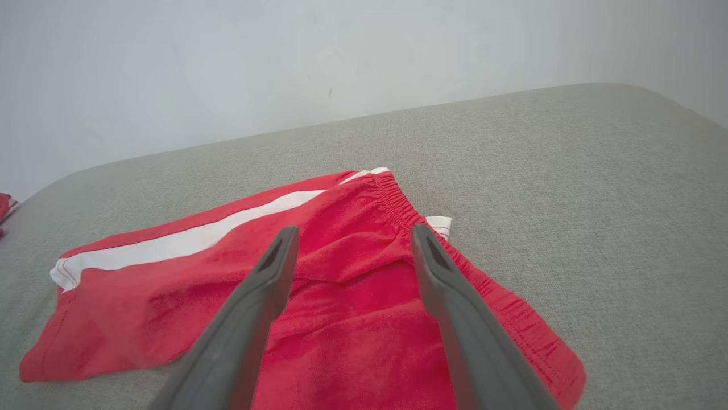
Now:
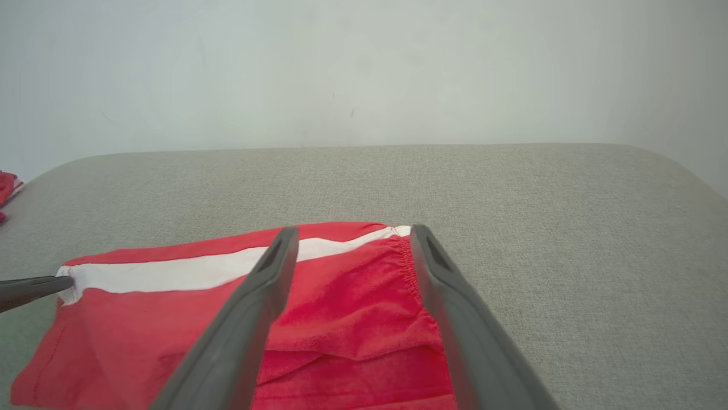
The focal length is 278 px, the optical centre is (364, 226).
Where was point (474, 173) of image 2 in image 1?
[450, 124]
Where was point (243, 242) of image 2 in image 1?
[228, 210]
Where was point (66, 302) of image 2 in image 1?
[65, 288]
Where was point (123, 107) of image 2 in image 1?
[106, 119]
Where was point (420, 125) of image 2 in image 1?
[398, 96]
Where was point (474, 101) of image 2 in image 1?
[447, 63]
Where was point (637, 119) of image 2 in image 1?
[611, 59]
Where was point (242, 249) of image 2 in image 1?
[228, 215]
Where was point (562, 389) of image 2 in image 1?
[546, 290]
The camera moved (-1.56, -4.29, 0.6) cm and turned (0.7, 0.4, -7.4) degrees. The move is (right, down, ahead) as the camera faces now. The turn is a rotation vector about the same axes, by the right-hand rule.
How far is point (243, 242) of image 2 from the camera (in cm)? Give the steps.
In image 1: (228, 210)
Lens distortion: small
With the camera's turn undone = (228, 210) rotated by (-0.7, -0.4, 7.4) degrees = (229, 196)
Shift in y = 196 − 242 = -46 px
Pixels from centre = 196 − 226 = -30 px
Depth = (focal length × move down − pixels from centre × move ahead) ÷ shift = (278 × (-4.29) − (-30) × 0.6) ÷ (-46) = (-1192.62 − (-18)) ÷ (-46) = -1174.62 ÷ (-46) = 25.5 cm
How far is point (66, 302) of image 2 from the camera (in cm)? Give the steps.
In image 1: (65, 288)
Lens distortion: too large to triangulate
Depth by eye ≈ 23.3 cm
